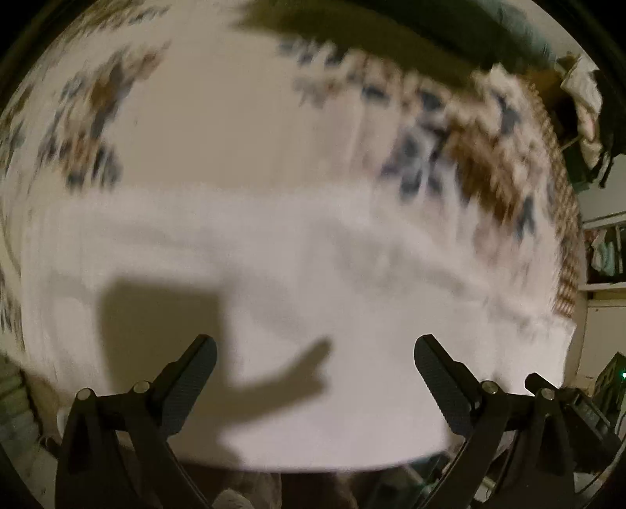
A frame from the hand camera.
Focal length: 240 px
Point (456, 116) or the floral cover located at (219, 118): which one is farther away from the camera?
point (456, 116)
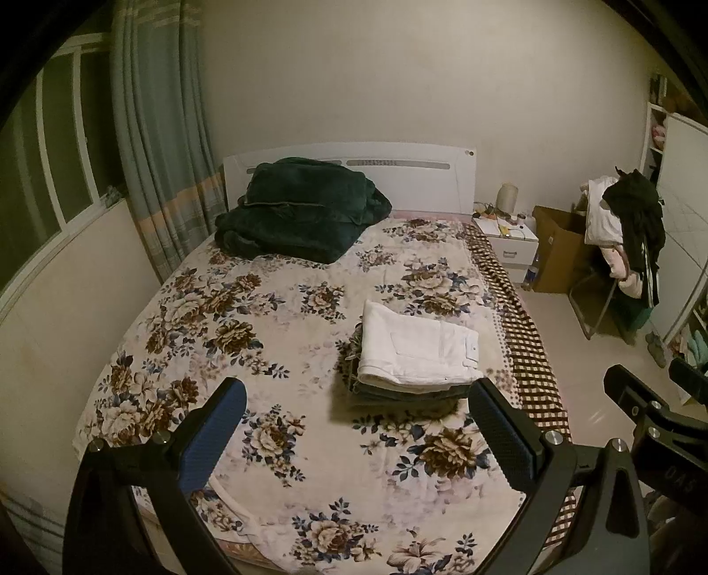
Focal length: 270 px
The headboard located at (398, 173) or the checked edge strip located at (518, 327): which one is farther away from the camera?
headboard
